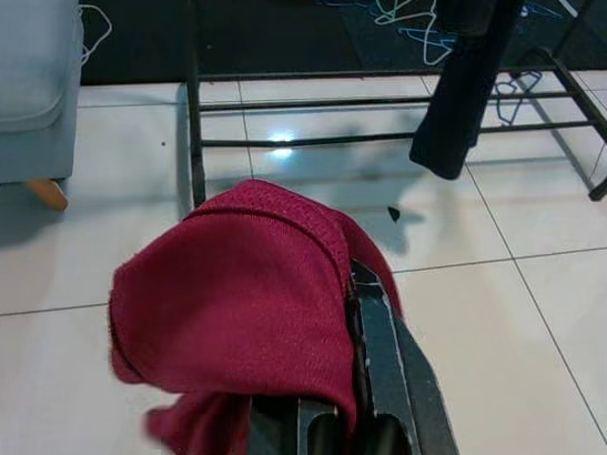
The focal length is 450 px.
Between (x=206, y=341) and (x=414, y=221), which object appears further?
(x=414, y=221)

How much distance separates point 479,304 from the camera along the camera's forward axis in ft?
2.998

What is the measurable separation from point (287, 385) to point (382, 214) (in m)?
0.967

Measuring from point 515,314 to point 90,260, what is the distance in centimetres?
85.9

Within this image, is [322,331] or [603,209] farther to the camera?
[603,209]

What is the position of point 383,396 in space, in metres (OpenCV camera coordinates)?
(0.012, 0.025, 0.067)

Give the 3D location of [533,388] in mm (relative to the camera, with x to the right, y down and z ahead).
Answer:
(426, 299, 830)

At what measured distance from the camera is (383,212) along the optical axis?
101.9 centimetres

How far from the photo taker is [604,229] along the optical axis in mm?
1065

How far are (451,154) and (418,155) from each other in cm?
6.0

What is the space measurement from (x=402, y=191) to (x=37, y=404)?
0.833 meters

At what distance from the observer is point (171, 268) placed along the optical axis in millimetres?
95

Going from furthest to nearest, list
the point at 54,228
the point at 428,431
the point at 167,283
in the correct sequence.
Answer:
the point at 54,228 > the point at 167,283 > the point at 428,431

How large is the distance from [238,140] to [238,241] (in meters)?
1.040

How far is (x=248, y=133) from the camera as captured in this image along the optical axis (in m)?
1.113

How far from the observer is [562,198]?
1108 mm

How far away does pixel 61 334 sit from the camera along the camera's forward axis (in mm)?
798

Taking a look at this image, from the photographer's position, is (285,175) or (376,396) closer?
(376,396)

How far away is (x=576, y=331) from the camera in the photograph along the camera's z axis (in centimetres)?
90.5

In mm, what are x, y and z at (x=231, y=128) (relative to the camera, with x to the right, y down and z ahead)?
(-181, -249, 1112)

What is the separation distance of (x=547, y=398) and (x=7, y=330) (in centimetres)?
98.2

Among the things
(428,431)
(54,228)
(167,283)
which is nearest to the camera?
(428,431)

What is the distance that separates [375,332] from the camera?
3.04 inches
